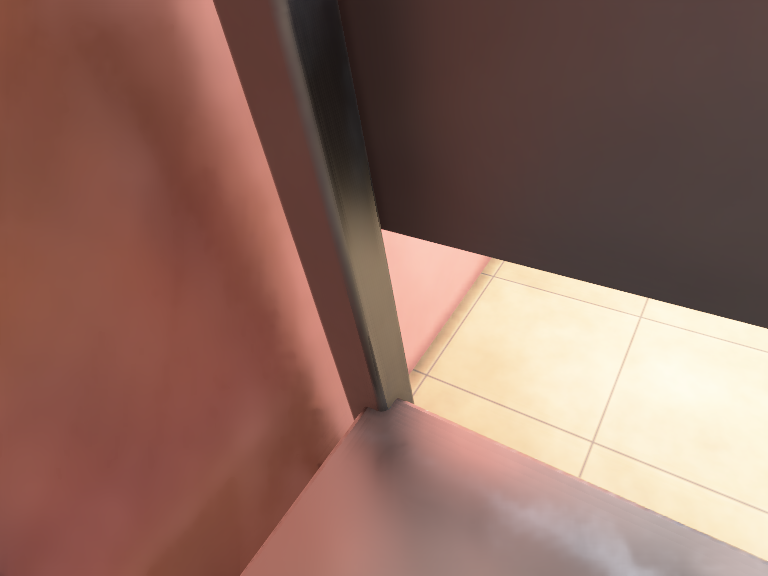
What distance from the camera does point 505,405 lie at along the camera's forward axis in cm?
87.9

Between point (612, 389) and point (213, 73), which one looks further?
point (612, 389)

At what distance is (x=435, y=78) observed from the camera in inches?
13.79

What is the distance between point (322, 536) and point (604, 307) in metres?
0.751

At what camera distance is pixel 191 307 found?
19.18 inches

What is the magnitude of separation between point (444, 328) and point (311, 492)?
57.3 centimetres

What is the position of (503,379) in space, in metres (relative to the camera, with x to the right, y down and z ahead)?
(0.214, 0.164, 0.919)

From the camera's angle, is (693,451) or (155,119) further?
(693,451)

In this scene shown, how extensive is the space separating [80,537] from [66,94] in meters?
0.371

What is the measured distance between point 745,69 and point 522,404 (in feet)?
2.283

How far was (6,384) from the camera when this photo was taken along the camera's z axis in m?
0.367

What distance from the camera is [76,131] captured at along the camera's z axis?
1.181 feet

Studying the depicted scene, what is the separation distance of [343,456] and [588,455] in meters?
0.451

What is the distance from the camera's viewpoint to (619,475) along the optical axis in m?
0.762

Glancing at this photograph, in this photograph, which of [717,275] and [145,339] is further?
[145,339]

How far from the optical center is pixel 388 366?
53.4cm

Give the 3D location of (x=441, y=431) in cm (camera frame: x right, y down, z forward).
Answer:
(6.0, 14.9, 53.3)

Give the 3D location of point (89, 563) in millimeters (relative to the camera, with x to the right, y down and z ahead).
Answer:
(-269, 252, 469)

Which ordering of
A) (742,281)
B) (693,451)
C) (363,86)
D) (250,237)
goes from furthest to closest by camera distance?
(693,451) → (250,237) → (363,86) → (742,281)

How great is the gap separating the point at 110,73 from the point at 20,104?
0.215 feet

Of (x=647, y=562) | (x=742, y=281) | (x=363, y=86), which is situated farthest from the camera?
(x=647, y=562)

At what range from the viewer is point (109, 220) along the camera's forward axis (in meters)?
0.397

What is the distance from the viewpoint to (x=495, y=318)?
1.030m
